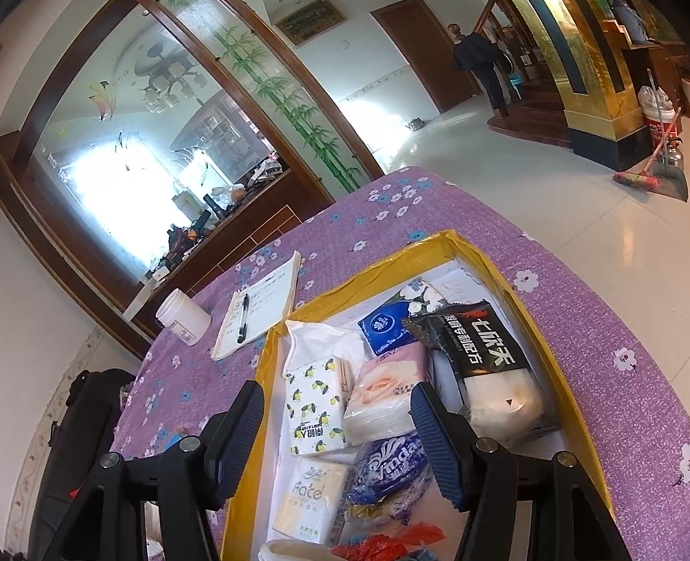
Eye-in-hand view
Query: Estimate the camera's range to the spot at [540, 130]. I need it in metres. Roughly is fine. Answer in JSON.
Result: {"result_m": 1.76}
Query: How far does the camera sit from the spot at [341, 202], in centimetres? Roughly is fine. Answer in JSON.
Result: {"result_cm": 64}
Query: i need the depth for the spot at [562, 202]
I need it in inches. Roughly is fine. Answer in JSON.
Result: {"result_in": 49}
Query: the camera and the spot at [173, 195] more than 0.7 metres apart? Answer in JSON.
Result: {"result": true}
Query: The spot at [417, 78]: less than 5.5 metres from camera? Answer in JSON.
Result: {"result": true}
